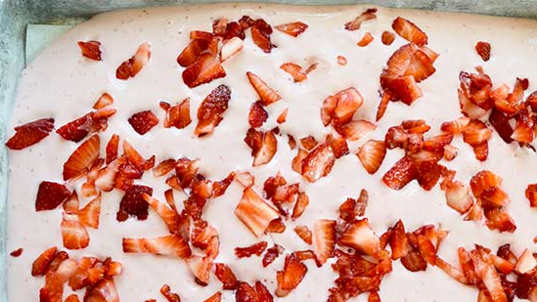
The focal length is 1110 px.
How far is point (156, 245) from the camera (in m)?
0.572
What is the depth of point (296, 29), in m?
0.585
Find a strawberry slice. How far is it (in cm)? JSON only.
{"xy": [157, 245], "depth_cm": 57.2}
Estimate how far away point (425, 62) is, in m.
0.583
